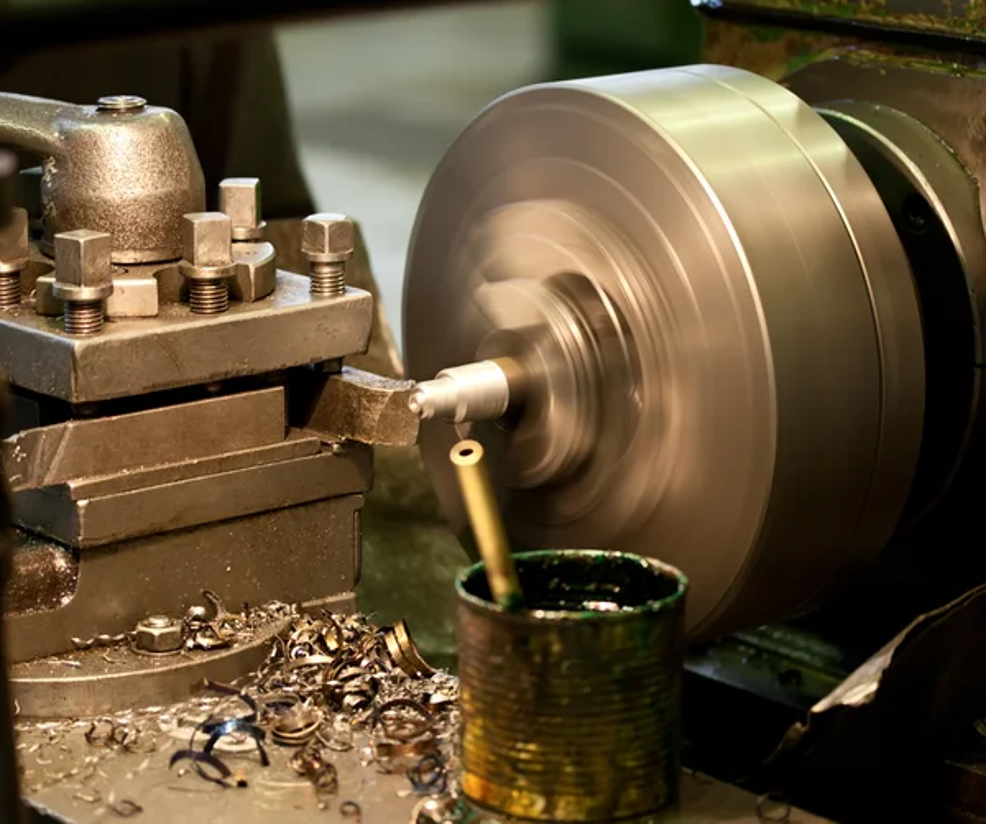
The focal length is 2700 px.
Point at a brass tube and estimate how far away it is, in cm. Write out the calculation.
Pixel: (487, 523)
Opposite edges: (462, 441), (511, 607)
Span in pixels = sqrt((511 - 462)**2 + (607 - 441)**2) = 173 px
Physical span ~ 5.4 cm
Depth = focal length * physical span / span in pixels = 2700 * 5.4 / 173 = 84.3 cm
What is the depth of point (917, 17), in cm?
111.4
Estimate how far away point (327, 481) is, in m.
1.00
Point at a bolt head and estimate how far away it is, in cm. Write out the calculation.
Pixel: (84, 259)
Opposite edges: (58, 234), (110, 288)
Span in pixels = sqrt((110 - 58)**2 + (288 - 234)**2) = 75 px
Physical span ~ 2.6 cm
Depth = focal length * physical span / span in pixels = 2700 * 2.6 / 75 = 93.6 cm
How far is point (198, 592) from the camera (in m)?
0.98
